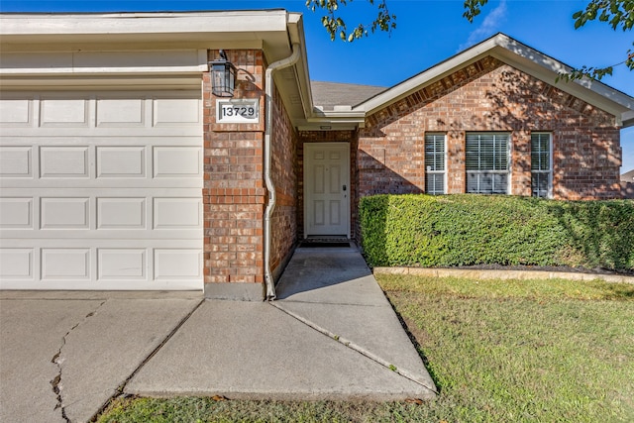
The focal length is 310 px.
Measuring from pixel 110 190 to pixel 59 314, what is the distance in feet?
4.50

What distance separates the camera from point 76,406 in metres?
1.76

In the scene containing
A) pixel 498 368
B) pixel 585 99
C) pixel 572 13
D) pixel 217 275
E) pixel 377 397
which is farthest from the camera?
pixel 585 99

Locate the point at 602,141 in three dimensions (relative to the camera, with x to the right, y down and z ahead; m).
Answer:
(5.90, -1.45, 6.37)

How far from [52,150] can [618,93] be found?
9366 millimetres

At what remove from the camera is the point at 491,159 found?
6.53m

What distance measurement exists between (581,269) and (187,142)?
19.7ft

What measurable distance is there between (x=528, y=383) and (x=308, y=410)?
4.85ft

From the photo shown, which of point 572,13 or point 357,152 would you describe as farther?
point 357,152

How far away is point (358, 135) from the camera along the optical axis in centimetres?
673

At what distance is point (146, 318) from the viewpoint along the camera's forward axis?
287cm

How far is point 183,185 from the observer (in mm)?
3561

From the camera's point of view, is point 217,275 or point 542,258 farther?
point 542,258

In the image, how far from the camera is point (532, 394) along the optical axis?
6.35 feet

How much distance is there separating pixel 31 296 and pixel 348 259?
4302mm

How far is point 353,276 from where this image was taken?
4.41 metres

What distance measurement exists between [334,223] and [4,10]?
246 inches

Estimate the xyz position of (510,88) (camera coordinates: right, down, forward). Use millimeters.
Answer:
(4042, -2564, 6441)

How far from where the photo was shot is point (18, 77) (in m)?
3.39

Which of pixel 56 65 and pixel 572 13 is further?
pixel 572 13

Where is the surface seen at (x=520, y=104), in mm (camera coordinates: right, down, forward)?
(4233, -2225, 6418)

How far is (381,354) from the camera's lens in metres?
2.29

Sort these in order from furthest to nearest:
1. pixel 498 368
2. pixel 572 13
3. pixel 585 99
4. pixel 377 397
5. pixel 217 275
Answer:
pixel 585 99 > pixel 572 13 > pixel 217 275 > pixel 498 368 > pixel 377 397
